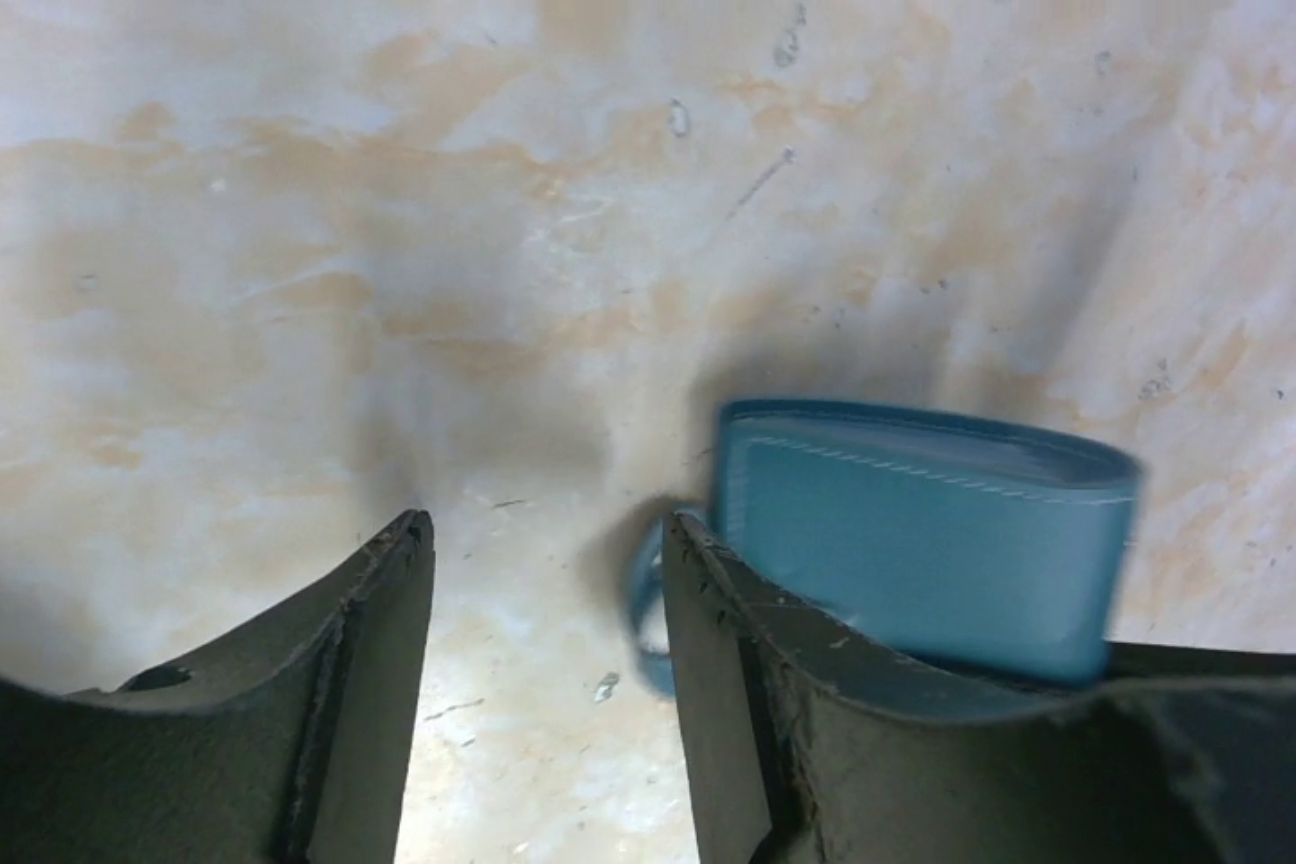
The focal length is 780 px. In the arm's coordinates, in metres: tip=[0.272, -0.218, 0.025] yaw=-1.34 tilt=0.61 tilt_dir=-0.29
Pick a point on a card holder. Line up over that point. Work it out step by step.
Card holder: at (922, 530)
Spot straight below the gripper: (524, 504)
Error right in the image: about 0.065 m
Error up in the image: about 0.003 m
Image right, in the arm's axes = (cos(yaw), sin(yaw)) = (cos(-1.34), sin(-1.34)) = (0.229, -0.973)
Image up, in the arm's axes = (-sin(yaw), cos(yaw)) = (0.973, 0.229)
Move = error right * image right + error up * image up = 0.065 * (0.229, -0.973) + 0.003 * (0.973, 0.229) = (0.018, -0.063) m
Target = tip + move = (0.272, -0.218) + (0.018, -0.063) = (0.290, -0.281) m
Length of the move = sqrt(0.018^2 + (-0.063)^2) = 0.066 m
Lined up to begin with (within 0.02 m)? 0.066 >= 0.02, so no
